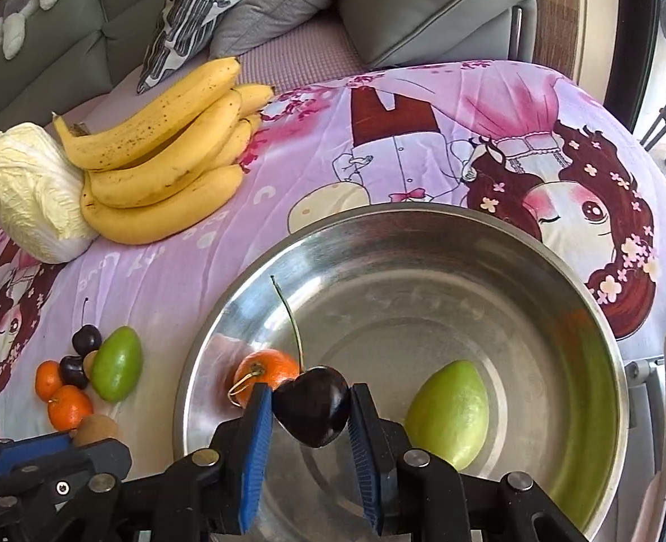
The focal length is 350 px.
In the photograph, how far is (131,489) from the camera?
6.2 cm

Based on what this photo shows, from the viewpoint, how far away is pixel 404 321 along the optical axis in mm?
201

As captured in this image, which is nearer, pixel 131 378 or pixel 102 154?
pixel 131 378

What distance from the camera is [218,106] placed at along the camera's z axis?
269 millimetres

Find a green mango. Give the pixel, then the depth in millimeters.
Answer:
(452, 420), 133 millimeters

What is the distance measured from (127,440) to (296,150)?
28.3 cm

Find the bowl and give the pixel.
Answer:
(413, 225)

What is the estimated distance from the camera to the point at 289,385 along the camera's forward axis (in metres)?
0.11

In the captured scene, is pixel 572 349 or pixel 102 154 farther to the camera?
pixel 102 154

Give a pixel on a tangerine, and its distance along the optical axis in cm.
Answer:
[269, 369], 16.9 cm

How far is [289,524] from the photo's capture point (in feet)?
0.48

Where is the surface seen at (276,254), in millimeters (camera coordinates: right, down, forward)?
(-34, -10, 206)

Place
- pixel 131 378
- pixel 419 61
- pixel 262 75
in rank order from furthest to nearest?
pixel 262 75 > pixel 419 61 > pixel 131 378

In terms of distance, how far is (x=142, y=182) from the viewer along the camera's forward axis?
256 millimetres

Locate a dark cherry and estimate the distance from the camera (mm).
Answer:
(314,406), 107 mm

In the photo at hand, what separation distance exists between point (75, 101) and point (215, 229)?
112.7 cm

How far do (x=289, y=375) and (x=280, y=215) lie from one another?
131 millimetres

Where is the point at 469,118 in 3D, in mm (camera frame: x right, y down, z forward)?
(130, -145, 288)

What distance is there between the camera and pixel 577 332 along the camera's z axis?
0.497 feet

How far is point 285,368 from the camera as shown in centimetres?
17.2

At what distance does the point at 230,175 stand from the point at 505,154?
0.24 m
